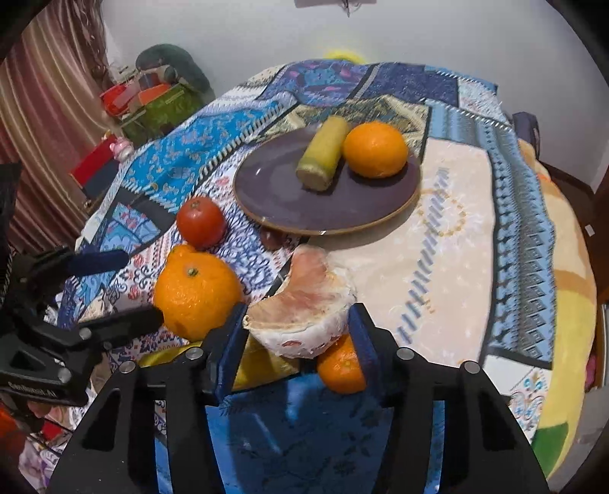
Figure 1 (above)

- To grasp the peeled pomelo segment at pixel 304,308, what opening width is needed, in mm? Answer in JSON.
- {"estimate_mm": 41}
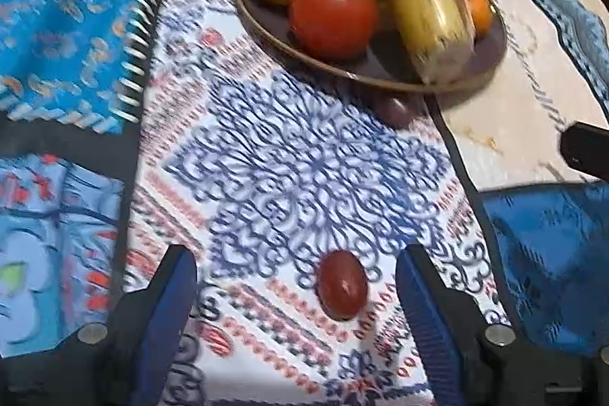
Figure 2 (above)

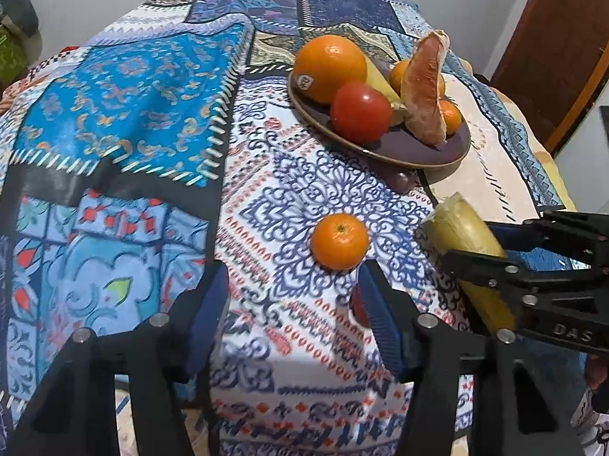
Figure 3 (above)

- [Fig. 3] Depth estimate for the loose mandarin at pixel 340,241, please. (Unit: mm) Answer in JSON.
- {"estimate_mm": 154}
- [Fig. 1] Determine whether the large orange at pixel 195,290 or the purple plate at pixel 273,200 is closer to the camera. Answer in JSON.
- {"estimate": "large orange"}
